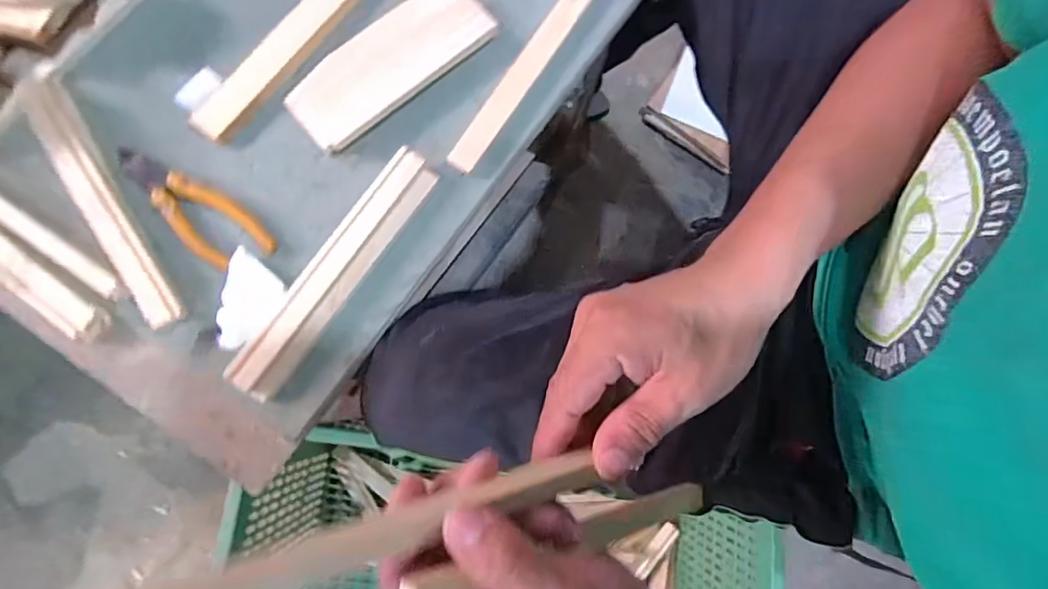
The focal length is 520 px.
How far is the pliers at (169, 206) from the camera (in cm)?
42.8
